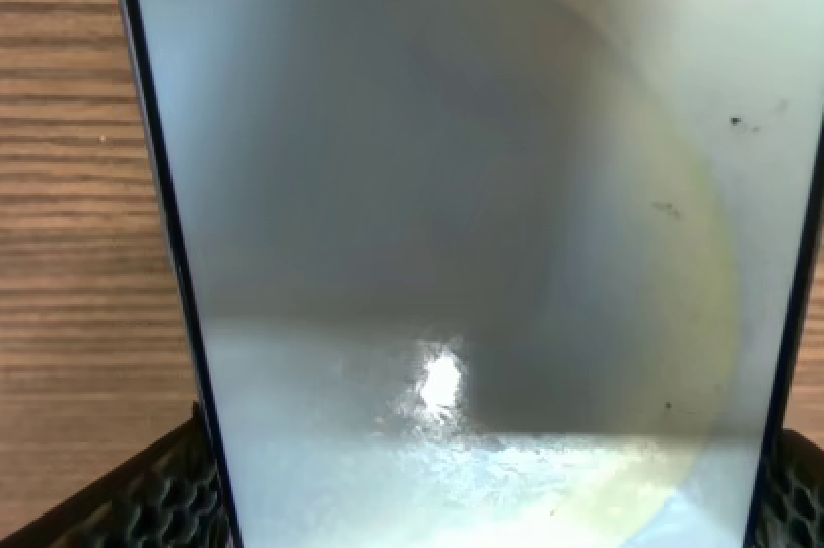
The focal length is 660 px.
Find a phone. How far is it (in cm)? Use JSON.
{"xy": [494, 59], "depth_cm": 6.9}
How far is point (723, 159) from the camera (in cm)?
7.3
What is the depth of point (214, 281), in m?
0.077
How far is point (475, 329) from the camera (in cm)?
8.0
